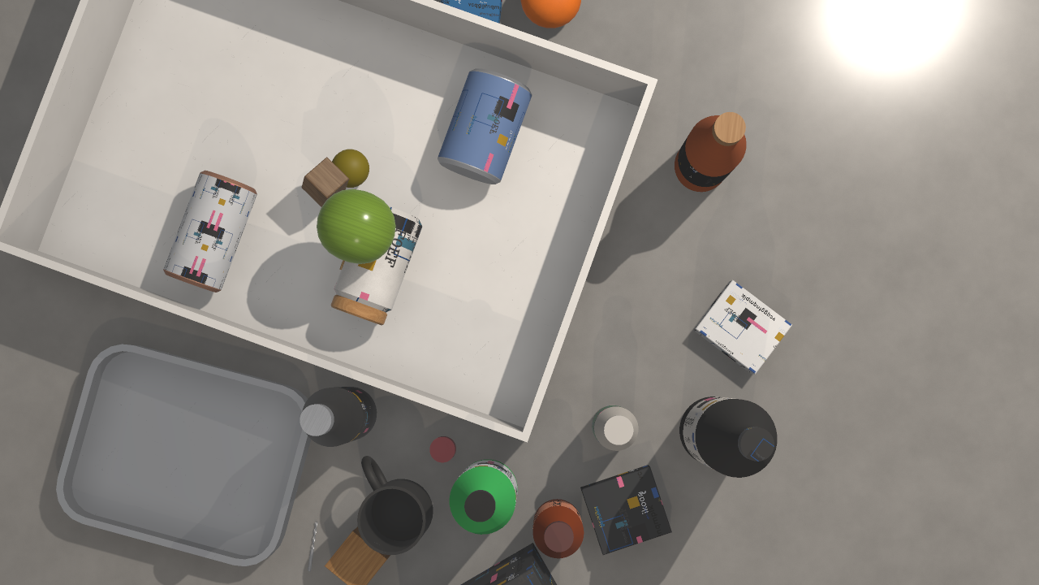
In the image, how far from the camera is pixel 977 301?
58.74 inches

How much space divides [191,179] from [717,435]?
2.178 ft

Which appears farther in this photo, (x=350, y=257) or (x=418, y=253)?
(x=418, y=253)

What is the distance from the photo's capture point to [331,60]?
1.517m

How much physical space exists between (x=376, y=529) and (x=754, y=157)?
0.593 meters

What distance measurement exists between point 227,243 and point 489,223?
0.947ft

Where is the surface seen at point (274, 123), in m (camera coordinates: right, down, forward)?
(-0.277, -0.192, 1.514)

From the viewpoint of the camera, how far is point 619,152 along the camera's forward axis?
1505 millimetres

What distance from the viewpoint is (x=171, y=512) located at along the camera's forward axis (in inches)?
58.57

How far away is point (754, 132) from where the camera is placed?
1.508 m

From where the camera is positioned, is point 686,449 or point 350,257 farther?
point 686,449

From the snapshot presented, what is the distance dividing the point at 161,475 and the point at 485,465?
0.383 m

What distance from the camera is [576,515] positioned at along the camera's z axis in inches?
54.87

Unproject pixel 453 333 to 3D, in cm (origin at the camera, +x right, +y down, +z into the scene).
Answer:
(-7.4, 4.6, 149.5)

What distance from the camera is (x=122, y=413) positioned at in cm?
149.5

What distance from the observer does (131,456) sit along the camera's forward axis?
1492mm

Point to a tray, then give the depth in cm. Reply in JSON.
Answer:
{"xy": [184, 455], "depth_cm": 149.1}
